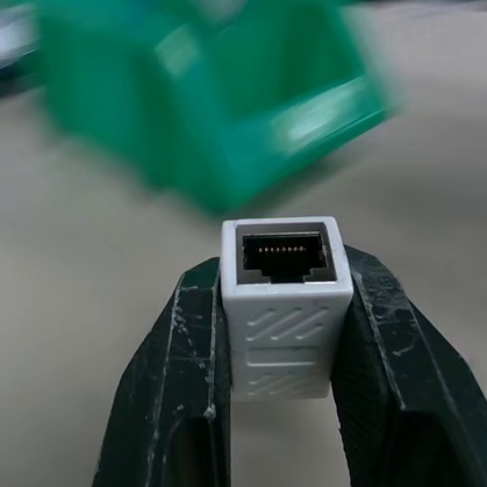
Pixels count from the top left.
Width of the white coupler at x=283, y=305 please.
2.0 cm
